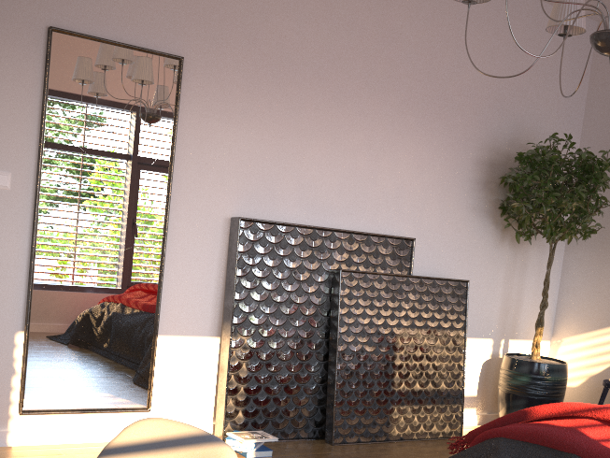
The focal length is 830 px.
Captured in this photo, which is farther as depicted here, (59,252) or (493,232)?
(493,232)

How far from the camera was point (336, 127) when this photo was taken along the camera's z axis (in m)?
4.91

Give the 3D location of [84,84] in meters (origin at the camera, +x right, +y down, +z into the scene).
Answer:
(-1.06, -0.69, 4.10)

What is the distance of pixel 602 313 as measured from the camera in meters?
5.70

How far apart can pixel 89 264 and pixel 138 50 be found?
1091 mm

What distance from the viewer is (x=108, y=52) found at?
4.16 meters

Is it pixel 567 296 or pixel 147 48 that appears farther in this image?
pixel 567 296

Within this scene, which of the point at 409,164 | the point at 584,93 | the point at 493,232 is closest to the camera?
the point at 409,164

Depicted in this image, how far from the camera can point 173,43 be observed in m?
4.35

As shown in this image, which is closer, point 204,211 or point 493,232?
point 204,211

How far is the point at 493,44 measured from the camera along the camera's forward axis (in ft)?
18.2

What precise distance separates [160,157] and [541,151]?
2.48 m

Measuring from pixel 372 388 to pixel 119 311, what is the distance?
5.19ft

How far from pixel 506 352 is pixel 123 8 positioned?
342cm

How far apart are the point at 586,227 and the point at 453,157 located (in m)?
0.95

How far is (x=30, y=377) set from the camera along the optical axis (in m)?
4.01

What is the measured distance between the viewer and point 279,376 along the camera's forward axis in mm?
4642

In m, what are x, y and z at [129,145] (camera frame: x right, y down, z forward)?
(-0.88, -0.42, 4.23)

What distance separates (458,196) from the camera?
546 cm

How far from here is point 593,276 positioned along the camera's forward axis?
581cm

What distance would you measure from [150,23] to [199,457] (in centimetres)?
341

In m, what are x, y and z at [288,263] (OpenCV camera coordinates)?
(-0.09, 0.19, 4.68)

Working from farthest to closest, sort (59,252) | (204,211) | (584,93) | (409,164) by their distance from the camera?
(584,93) → (409,164) → (204,211) → (59,252)
